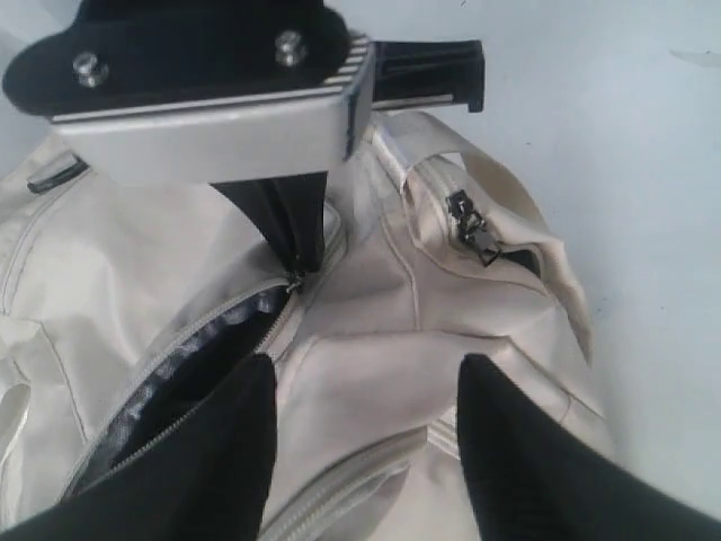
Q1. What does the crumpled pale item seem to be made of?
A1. Smooth, flexible fabric or faux leather

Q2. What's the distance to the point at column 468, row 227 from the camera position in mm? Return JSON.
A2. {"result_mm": 216}

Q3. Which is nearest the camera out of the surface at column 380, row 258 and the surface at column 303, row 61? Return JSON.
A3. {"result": "surface at column 303, row 61"}

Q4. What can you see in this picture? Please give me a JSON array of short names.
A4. ["pale fabric item with zippers", "black and light grey gripping device", "two dark gripper fingers", "pale flat surface"]

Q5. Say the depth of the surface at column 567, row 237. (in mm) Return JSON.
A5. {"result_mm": 351}

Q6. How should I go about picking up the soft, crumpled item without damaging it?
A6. Pinch a thick fold of the material and lift it gently, without yanking on the zipper.

